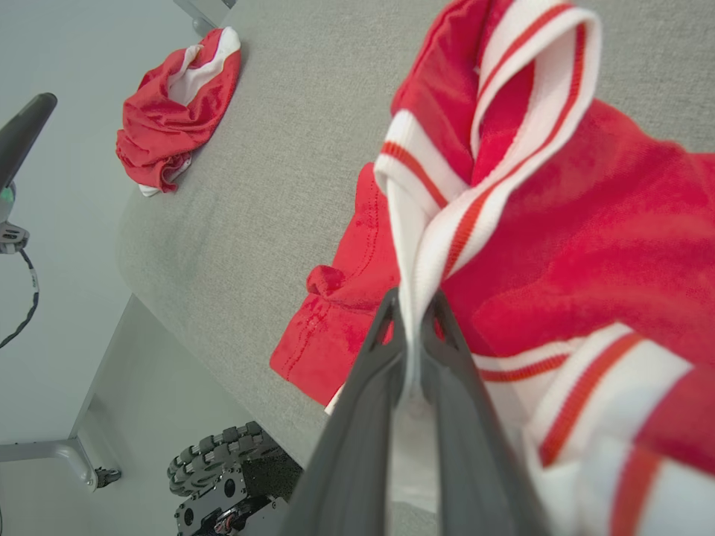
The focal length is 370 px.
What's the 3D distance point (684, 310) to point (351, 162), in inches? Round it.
8 inches.
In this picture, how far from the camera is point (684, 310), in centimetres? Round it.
12 centimetres.
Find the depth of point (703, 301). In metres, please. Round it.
0.12 metres.
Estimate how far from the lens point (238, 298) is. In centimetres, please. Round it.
33 centimetres.
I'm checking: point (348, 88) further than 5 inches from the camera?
Yes.
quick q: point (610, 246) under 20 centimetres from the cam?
Yes.
